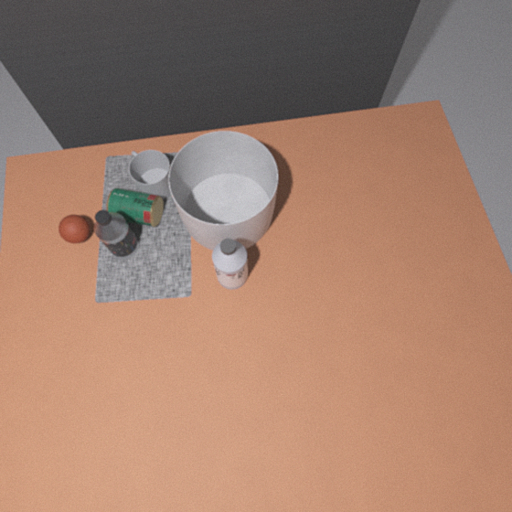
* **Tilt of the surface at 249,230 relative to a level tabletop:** 89 deg
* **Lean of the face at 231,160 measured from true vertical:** 3 deg
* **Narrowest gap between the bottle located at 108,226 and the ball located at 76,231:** 46 millimetres
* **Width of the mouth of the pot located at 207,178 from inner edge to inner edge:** 222 millimetres
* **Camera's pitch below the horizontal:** 68 deg
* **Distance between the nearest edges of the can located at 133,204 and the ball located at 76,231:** 48 millimetres
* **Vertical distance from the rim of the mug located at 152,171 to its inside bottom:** 73 millimetres
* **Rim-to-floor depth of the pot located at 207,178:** 155 millimetres
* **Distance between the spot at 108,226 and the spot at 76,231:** 129 millimetres
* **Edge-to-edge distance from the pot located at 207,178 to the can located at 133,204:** 43 millimetres
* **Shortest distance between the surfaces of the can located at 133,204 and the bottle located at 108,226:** 15 millimetres
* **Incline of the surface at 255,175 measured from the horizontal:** 85 deg
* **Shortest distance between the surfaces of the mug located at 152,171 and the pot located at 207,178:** 36 millimetres
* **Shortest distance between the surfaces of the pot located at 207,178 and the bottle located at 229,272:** 15 millimetres
